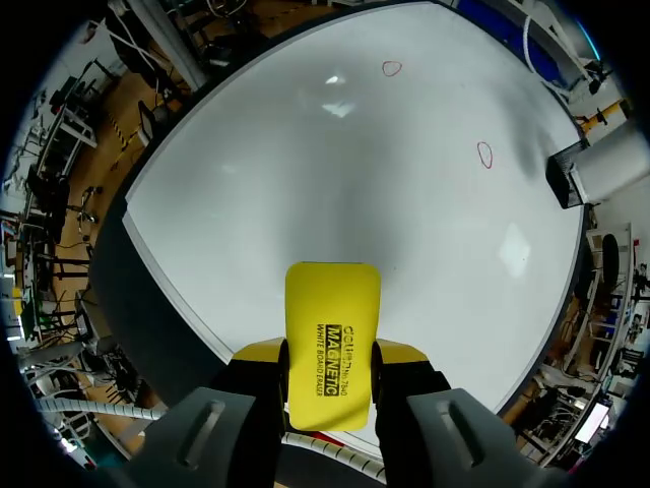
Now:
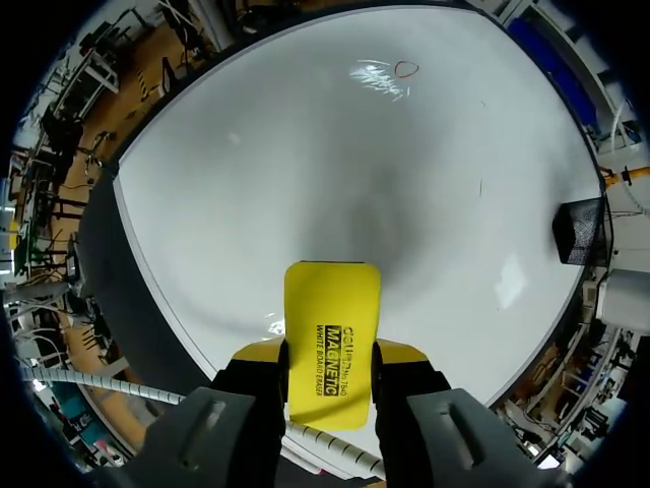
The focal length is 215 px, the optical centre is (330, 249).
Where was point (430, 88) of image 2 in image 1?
[416, 81]
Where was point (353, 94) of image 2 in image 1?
[355, 96]
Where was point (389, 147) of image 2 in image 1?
[399, 137]
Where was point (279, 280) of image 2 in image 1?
hidden
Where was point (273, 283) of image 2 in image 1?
hidden
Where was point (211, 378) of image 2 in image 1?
hidden
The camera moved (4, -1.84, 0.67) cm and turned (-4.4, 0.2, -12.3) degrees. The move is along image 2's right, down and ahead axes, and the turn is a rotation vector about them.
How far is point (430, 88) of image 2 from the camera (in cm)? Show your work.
In image 1: (416, 81)
Lens distortion: too large to triangulate
Estimated depth ~ 17.2 cm
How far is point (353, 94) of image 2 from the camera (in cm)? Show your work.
In image 1: (355, 96)
Lens distortion: too large to triangulate
Estimated depth ~ 17.2 cm
